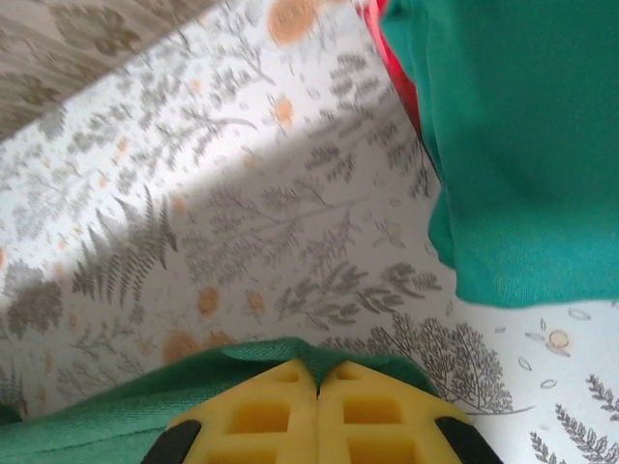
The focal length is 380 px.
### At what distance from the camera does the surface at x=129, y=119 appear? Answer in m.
0.340 m.

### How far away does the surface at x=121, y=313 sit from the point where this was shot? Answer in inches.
13.0 in.

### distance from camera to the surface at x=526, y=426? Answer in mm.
177 mm.

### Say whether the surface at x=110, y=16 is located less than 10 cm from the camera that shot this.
No.

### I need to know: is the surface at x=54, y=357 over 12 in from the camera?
Yes.

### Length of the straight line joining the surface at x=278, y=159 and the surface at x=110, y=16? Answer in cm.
21.3 cm.

